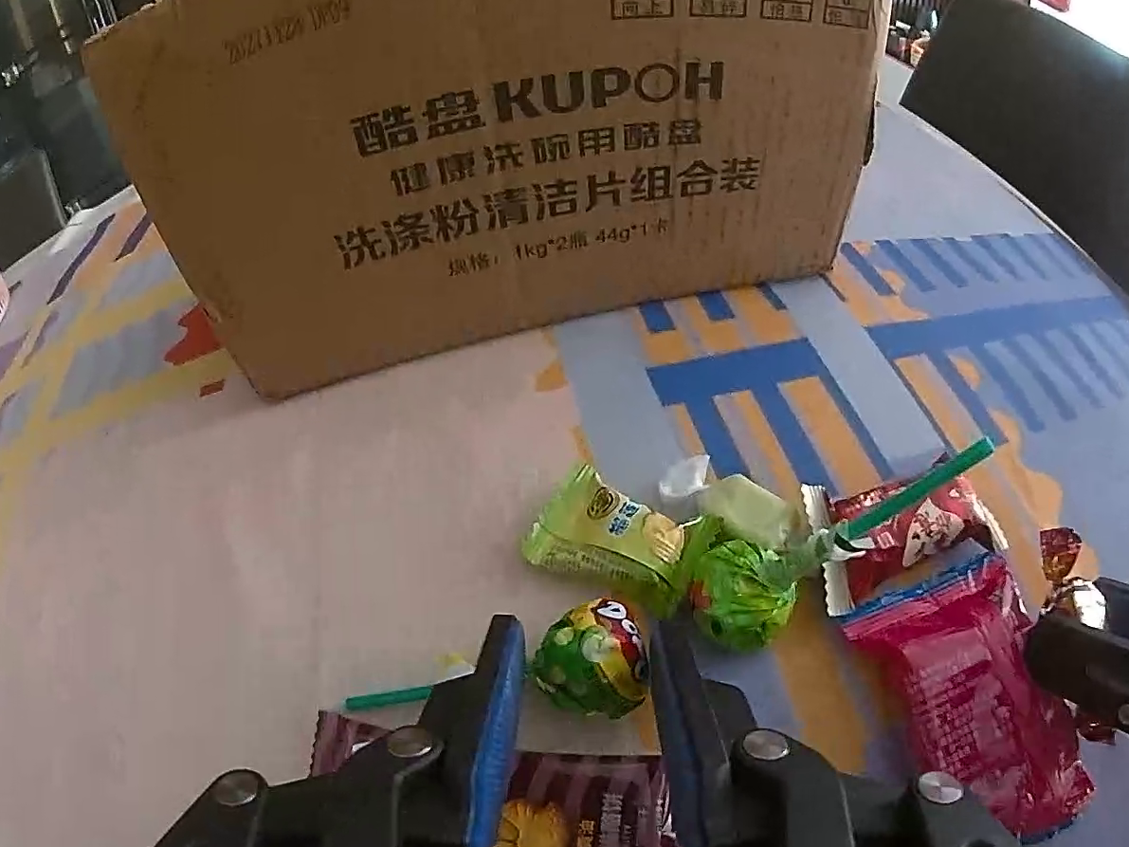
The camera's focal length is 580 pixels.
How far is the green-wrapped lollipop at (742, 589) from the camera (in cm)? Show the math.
Physical span ≈ 2.3 cm
Endpoints: (723, 645), (757, 547)
Span in the image = sqrt((757 - 723)^2 + (645 - 547)^2) = 104 px
Distance = focal length * physical span / span in the image = 580 * 2.3 / 104 = 12.8 cm
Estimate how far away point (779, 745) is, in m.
0.076
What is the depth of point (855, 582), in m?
0.131
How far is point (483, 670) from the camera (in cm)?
9.9
